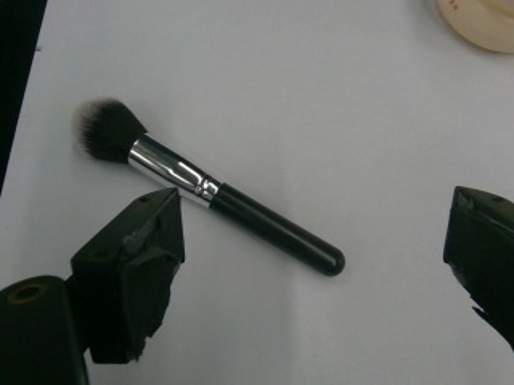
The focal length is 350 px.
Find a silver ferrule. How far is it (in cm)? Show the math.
Pixel: (156, 161)
Edges: (132, 146), (212, 196)
Size in the image = √((212 − 132)² + (196 − 146)²) = 94 px
Real size ≈ 5.1 cm
Depth = focal length × real size ÷ size in the image = 350 × 5.1 ÷ 94 = 19.0 cm
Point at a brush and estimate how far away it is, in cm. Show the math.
Pixel: (111, 133)
Edges: (79, 110), (303, 263)
Size in the image = √((303 − 79)² + (263 − 110)²) = 271 px
Real size ≈ 14.4 cm
Depth = focal length × real size ÷ size in the image = 350 × 14.4 ÷ 271 = 18.6 cm
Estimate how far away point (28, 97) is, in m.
0.205
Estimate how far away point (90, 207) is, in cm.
19.1
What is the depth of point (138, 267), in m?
0.071
